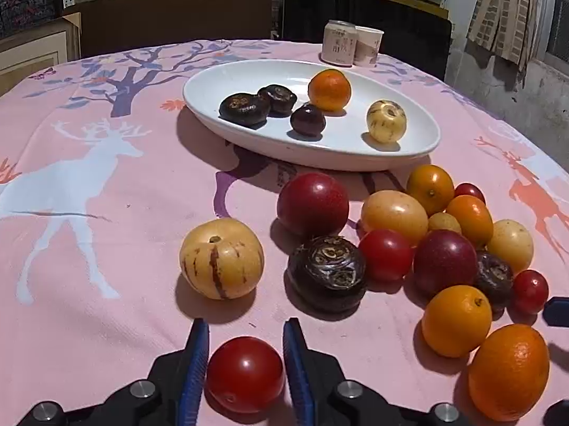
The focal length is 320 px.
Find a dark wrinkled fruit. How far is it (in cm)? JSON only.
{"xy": [327, 269], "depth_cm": 14.8}
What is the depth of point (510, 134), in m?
0.380
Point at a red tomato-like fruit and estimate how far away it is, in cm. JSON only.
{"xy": [245, 374], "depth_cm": 10.5}
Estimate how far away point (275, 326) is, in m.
0.148
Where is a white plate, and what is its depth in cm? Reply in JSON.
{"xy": [282, 145], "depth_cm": 20.6}
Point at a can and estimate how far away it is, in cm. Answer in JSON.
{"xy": [341, 34], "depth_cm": 48.7}
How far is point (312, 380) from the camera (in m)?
0.083
